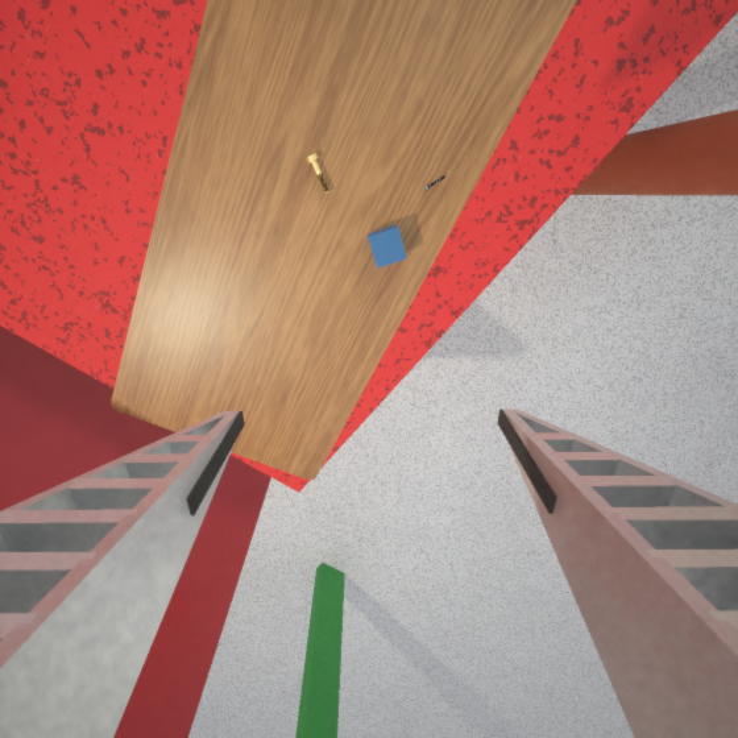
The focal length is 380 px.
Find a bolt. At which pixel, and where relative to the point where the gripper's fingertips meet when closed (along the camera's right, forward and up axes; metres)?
(318, 170), offset (-0.048, 0.255, 0.199)

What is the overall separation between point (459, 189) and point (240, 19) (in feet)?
0.766

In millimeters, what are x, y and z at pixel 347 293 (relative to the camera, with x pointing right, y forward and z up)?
(-24, 414, 83)

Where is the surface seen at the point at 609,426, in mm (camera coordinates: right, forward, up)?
(943, 1488, -225)

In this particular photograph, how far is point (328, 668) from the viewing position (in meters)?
1.419

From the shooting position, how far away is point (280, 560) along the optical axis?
69.79 inches

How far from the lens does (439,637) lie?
6.685 ft

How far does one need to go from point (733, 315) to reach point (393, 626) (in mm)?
2024

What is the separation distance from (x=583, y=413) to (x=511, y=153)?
4.430 ft

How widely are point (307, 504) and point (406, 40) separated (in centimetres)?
159.2

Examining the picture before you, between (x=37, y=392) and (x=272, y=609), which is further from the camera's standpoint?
(x=272, y=609)

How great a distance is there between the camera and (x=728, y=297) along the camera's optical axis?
1278 millimetres

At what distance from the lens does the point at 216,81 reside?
0.333 m

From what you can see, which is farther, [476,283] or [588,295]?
[588,295]

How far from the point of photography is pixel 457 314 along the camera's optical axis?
0.426 meters

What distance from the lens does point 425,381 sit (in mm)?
1392

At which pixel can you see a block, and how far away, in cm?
(386,245), 36.4 cm

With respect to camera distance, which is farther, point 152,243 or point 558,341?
point 558,341

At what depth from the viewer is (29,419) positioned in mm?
539
